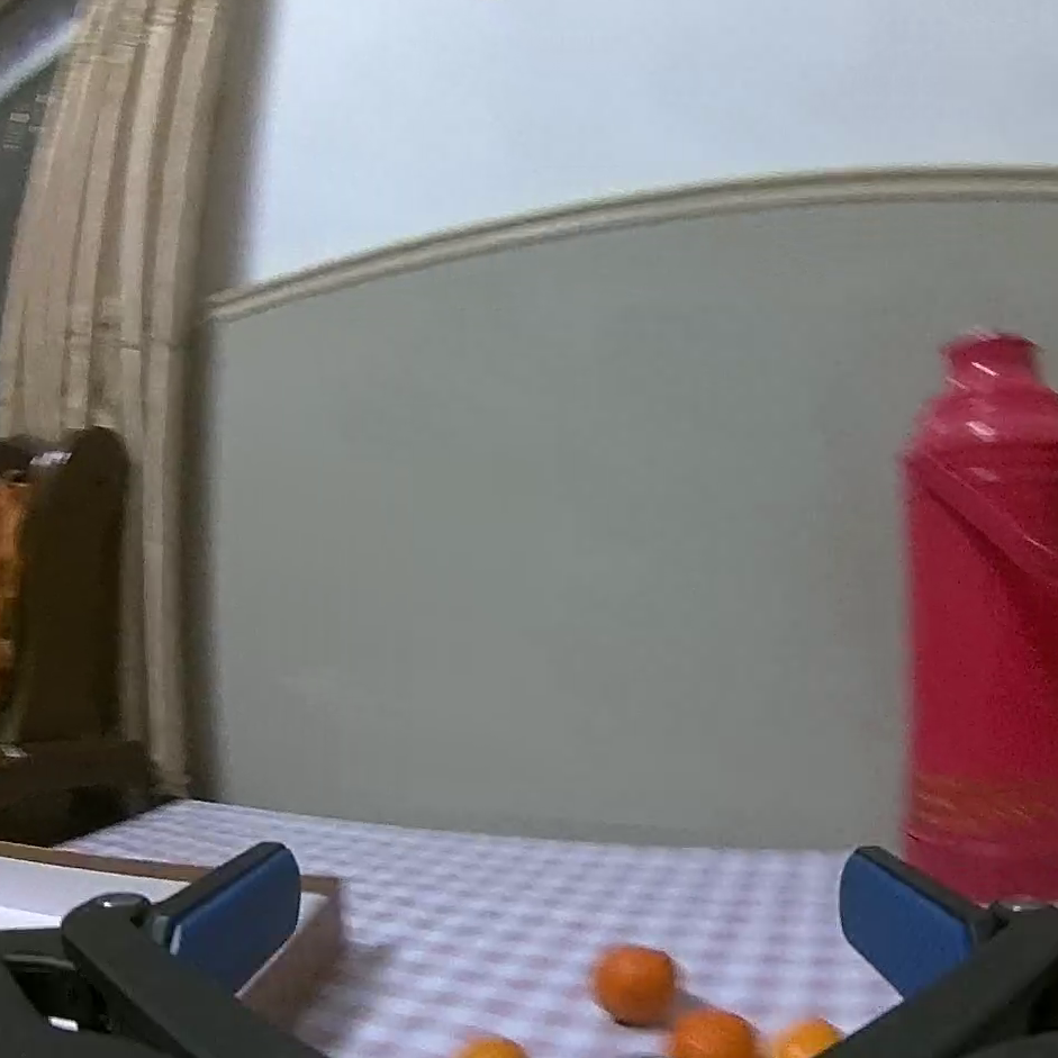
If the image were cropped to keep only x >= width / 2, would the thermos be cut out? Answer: no
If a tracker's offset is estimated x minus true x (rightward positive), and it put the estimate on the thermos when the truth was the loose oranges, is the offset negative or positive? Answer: positive
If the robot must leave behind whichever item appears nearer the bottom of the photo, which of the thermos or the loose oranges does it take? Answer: the thermos
